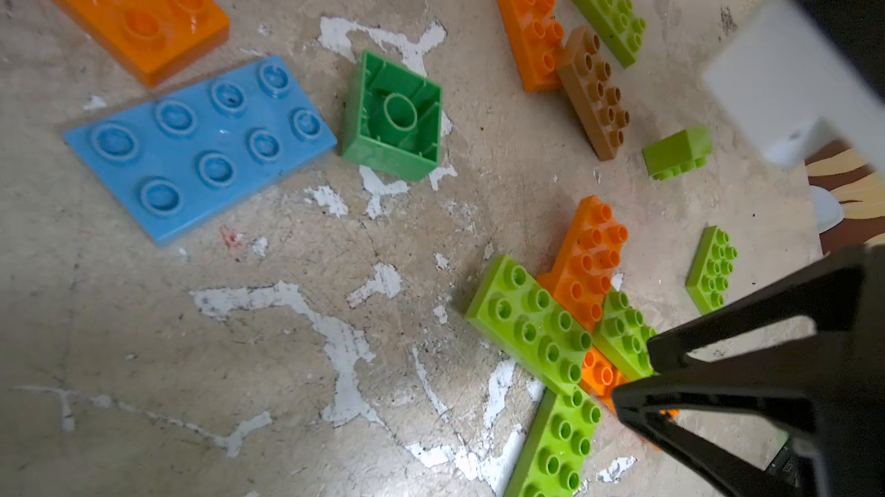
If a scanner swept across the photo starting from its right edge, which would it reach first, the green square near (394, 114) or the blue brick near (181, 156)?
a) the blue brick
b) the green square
b
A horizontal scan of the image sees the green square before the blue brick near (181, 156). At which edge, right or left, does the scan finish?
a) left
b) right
a
